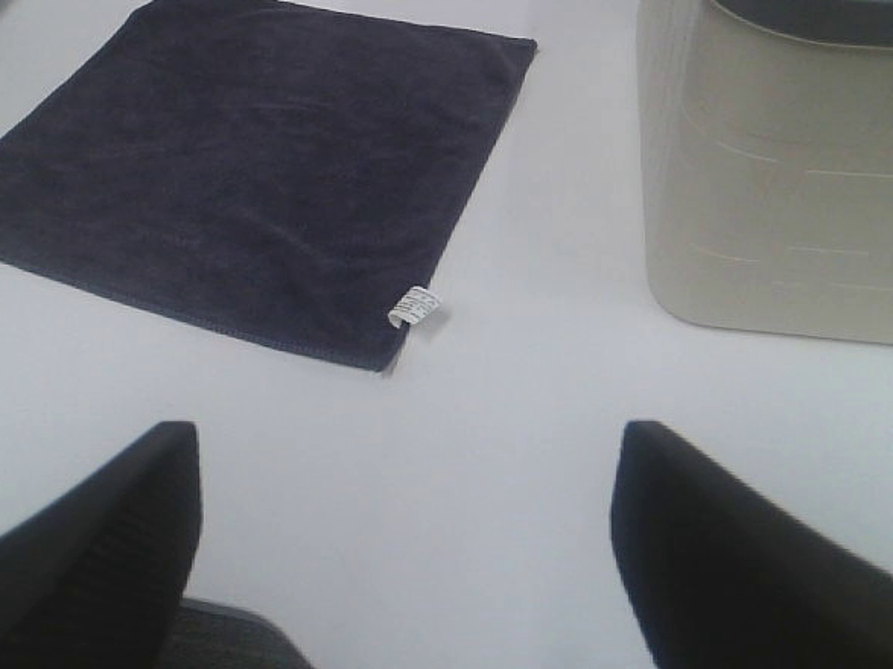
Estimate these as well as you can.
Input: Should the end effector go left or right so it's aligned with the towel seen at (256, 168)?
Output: left
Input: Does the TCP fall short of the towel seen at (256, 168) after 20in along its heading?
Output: nope
